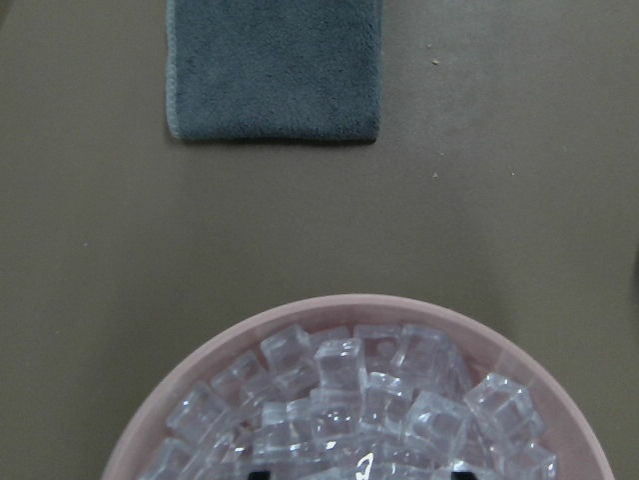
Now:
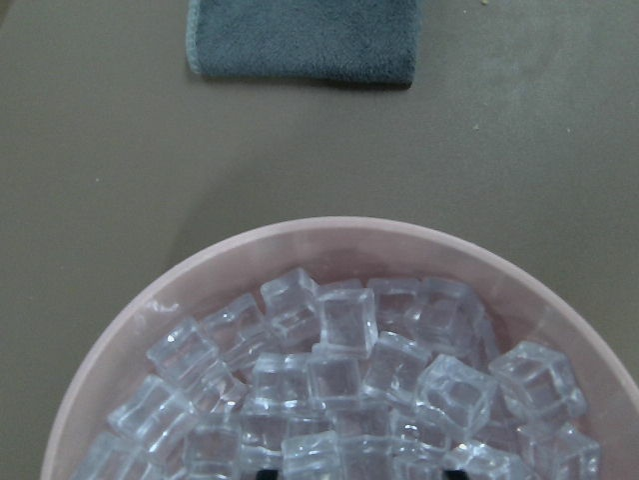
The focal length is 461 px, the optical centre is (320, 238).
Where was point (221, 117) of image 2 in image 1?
[202, 177]
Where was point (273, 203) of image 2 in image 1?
[257, 255]
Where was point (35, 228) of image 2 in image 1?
[26, 294]
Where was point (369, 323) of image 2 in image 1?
[361, 369]
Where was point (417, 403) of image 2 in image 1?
[405, 434]
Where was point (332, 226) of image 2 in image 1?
[331, 305]
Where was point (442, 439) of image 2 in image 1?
[428, 463]
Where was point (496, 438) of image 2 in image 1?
[472, 456]
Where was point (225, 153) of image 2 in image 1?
[208, 211]
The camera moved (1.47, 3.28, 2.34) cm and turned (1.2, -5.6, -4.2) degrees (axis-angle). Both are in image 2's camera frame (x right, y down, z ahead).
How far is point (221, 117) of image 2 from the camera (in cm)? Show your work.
Same point in image 1: (202, 177)
Lens distortion: small
Without the rotation = (202, 177) rotated by (-1.2, 5.6, 4.2) degrees = (253, 181)
Parallax in y = 181 - 117 = 64 px
Pixels from centre = 181 - 238 = -57 px
Depth = (focal length * move down - pixels from centre * move ahead) / parallax = (461 * 3.28 - (-57) * 2.34) / 64 = (1512.08 - (-133.38)) / 64 = 1645.46 / 64 = 25.7 cm
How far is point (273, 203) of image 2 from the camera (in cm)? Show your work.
Same point in image 1: (257, 255)
Lens distortion: small
Without the rotation = (257, 255) rotated by (-1.2, 5.6, 4.2) degrees = (301, 262)
Parallax in y = 262 - 203 = 59 px
Pixels from centre = 262 - 238 = 24 px
Depth = (focal length * move down - pixels from centre * move ahead) / parallax = (461 * 3.28 - 24 * 2.34) / 59 = (1512.08 - 56.16) / 59 = 1455.92 / 59 = 24.7 cm
